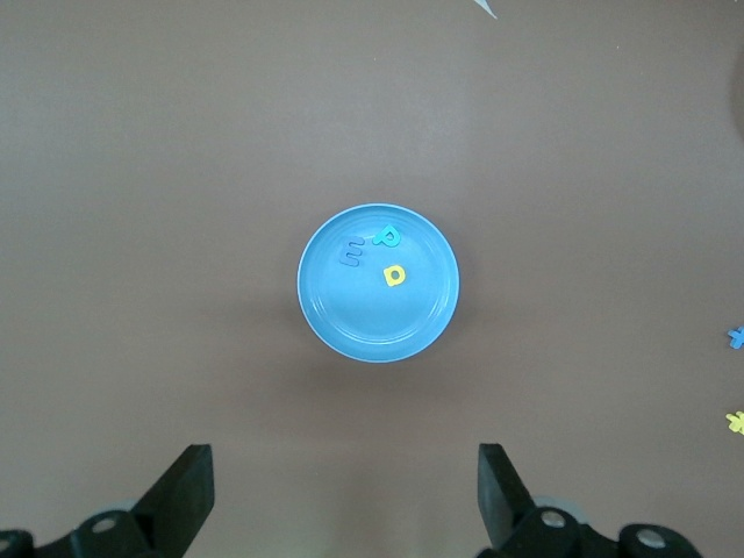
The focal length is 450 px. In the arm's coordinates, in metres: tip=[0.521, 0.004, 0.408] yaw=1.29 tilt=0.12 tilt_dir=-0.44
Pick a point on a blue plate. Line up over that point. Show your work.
Blue plate: at (378, 278)
Going straight down, the gripper lands at: (373, 267)
Gap right in the image ≈ 0.006 m
Gap up in the image ≈ -0.014 m
Image right, in the arm's axes = (cos(yaw), sin(yaw)) = (cos(1.29), sin(1.29)) = (0.277, 0.961)
Image up, in the arm's axes = (-sin(yaw), cos(yaw)) = (-0.961, 0.277)
Move = gap right × image right + gap up × image up = 0.006 × (0.277, 0.961) + (-0.014) × (-0.961, 0.277) = (0.015, 0.002) m
Goal = tip + move = (0.521, 0.004) + (0.015, 0.002) = (0.536, 0.006) m
Distance to move = √(0.015² + 0.002²) = 0.015 m
Lined up to begin with (within 0.02 m)? 0.015 < 0.02, so yes
